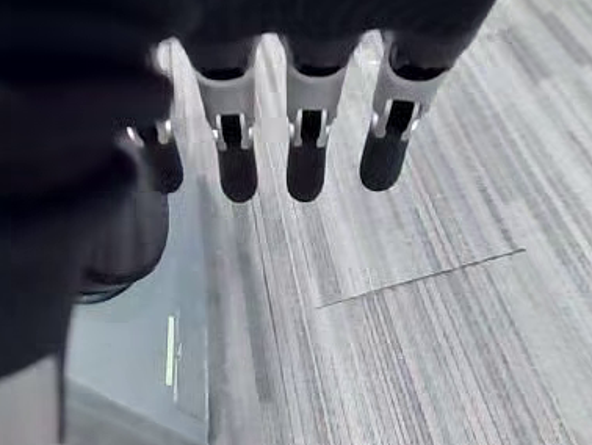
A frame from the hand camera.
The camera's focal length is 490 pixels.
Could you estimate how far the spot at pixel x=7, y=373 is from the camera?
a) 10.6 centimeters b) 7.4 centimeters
b) 7.4 centimeters
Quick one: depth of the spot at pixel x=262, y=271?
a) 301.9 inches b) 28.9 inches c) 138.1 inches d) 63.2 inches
b) 28.9 inches
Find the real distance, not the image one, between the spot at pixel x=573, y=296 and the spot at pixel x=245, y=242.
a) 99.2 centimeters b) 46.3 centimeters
b) 46.3 centimeters
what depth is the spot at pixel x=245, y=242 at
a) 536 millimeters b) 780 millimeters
b) 780 millimeters
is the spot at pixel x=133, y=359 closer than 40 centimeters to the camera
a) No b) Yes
a) No
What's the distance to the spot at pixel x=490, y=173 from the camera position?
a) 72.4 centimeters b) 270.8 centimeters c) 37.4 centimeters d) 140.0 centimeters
a) 72.4 centimeters
